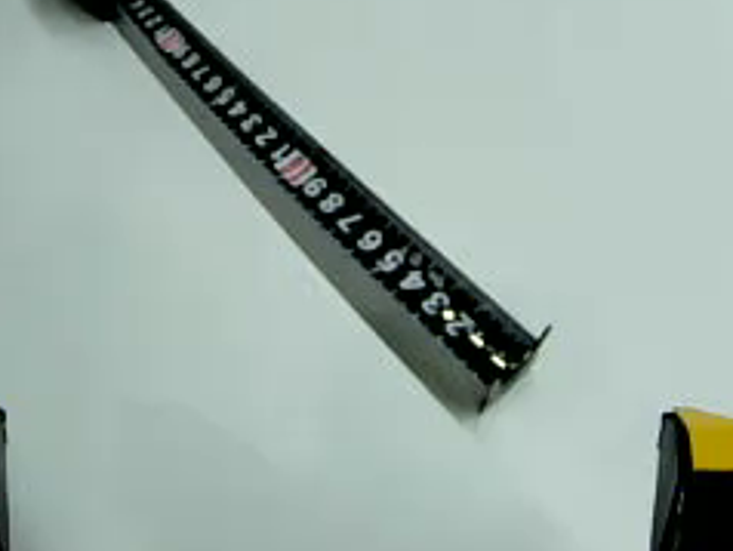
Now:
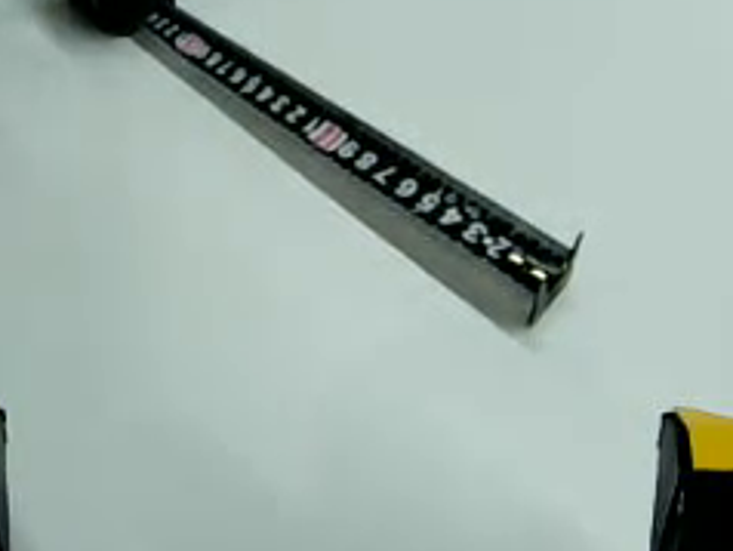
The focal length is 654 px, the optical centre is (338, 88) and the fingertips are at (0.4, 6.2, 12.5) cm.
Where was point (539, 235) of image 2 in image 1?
[504, 317]
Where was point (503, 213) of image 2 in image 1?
[469, 287]
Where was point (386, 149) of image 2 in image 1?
[354, 192]
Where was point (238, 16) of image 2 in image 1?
[228, 5]
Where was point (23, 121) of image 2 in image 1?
out of view
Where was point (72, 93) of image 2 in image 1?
[51, 76]
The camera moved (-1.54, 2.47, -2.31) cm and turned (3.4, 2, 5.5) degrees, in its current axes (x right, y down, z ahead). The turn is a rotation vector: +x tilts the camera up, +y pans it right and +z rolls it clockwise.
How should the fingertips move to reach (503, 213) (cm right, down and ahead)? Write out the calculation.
Match in image 1: (469, 287)
Lens distortion: small
Corrected for the turn = (469, 287) rotated by (-3.4, -2, -5.5) degrees = (468, 316)
Shift in y = 316 - 213 = 103 px
Pixels from centre = 316 - 88 = 228 px
Depth = (focal length · move down - pixels from centre · move ahead) / shift = (654 · 2.47 - 228 · (-2.31)) / 103 = (1615.38 - (-526.68)) / 103 = 2142.06 / 103 = 20.8 cm
Right of the camera ≈ 5.5 cm
Down from the camera ≈ 4.2 cm
Offset = (right, down, depth) - fingertips = (5.5, 4.2, 20.8) - (0.4, 6.2, 12.5) = (5.1, -2.0, 8.3) cm
Is that point where the fingertips would close? no
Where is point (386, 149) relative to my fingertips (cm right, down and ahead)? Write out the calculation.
Match in image 1: (354, 192)
Lens distortion: small
Corrected for the turn = (354, 192) rotated by (-3.4, -2, -5.5) degrees = (343, 231)
Shift in y = 231 - 149 = 82 px
Pixels from centre = 231 - 88 = 143 px
Depth = (focal length · move down - pixels from centre · move ahead) / shift = (654 · 2.47 - 143 · (-2.31)) / 82 = (1615.38 - (-330.33)) / 82 = 1945.71 / 82 = 23.7 cm
Right of the camera = (x - centre x) · depth / focal length = (386 - 338) · 23.7 / 654 = 1.7 cm
Down from the camera = (y - centre y) · depth / focal length = (149 - 88) · 23.7 / 654 = 2.2 cm
Offset = (right, down, depth) - fingertips = (1.7, 2.2, 23.7) - (0.4, 6.2, 12.5) = (1.3, -4.0, 11.2) cm
Is that point where the fingertips would close? no
